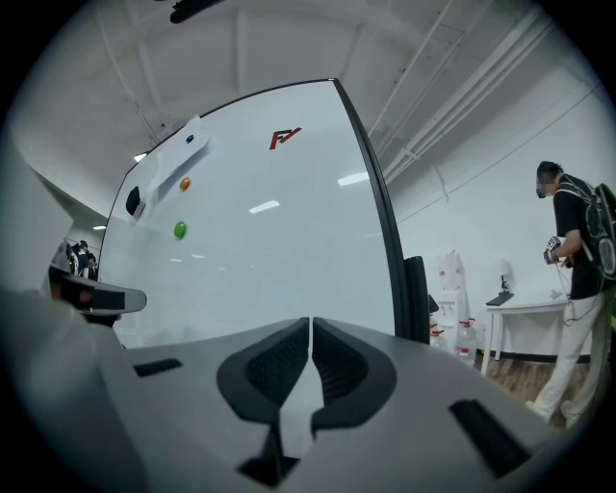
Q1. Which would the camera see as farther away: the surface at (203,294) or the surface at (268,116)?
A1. surface at (268,116)

